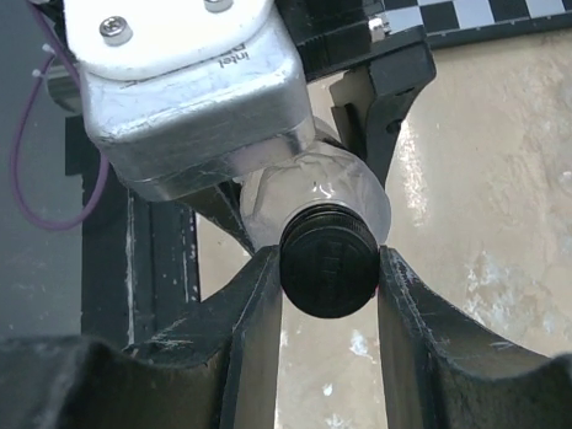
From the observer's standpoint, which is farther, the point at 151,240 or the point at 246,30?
the point at 151,240

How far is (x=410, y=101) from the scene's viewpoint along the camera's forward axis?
0.17 m

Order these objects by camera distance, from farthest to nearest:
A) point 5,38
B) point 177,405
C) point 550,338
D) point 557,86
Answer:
point 5,38
point 557,86
point 550,338
point 177,405

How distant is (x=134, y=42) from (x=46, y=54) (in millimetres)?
538

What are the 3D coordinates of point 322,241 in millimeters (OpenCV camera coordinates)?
(11, 8, 138)

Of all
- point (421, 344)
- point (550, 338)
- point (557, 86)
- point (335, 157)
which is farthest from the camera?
point (557, 86)

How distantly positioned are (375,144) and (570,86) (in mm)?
368

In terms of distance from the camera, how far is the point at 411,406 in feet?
0.13

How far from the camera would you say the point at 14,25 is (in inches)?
22.29

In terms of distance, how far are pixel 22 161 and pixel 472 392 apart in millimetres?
569

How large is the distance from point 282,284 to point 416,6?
432mm

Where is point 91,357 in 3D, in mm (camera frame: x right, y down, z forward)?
(-13, 10, 35)

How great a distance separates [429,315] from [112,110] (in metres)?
0.07

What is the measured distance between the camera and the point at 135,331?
0.46 m

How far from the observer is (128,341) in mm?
457

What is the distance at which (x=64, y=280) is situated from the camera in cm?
48.2

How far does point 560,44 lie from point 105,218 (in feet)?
1.62

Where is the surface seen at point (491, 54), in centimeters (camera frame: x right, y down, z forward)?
(21.2, -16.5, 47.5)

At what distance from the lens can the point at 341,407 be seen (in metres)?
0.41

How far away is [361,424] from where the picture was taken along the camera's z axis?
0.173 feet

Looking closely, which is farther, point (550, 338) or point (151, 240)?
point (151, 240)

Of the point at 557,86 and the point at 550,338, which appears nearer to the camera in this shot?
the point at 550,338

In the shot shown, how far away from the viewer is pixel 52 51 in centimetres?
54.6
